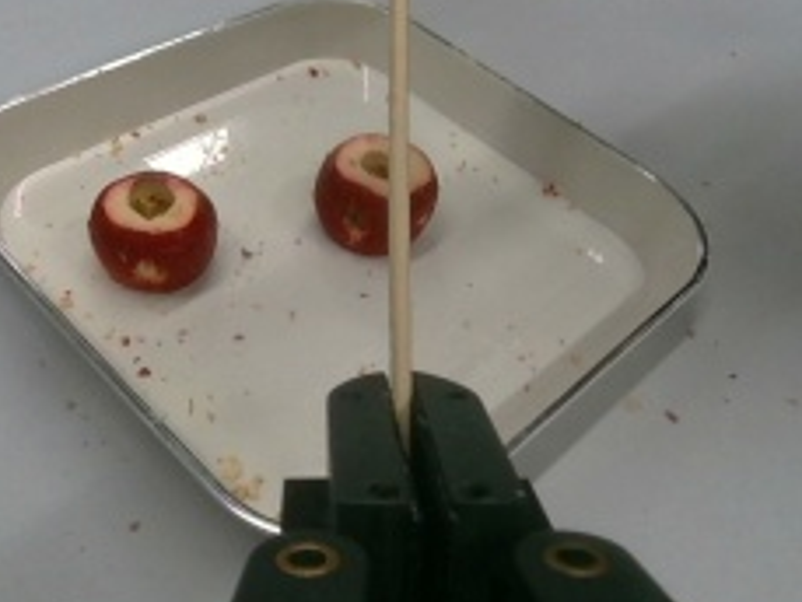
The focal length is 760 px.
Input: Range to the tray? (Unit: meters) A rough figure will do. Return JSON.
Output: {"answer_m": 0.21}
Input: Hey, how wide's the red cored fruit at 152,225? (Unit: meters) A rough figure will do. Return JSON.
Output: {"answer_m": 0.03}
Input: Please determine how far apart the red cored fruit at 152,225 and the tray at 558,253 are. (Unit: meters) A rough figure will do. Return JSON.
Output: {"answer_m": 0.11}
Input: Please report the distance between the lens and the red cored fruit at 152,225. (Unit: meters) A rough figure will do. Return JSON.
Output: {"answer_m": 0.17}
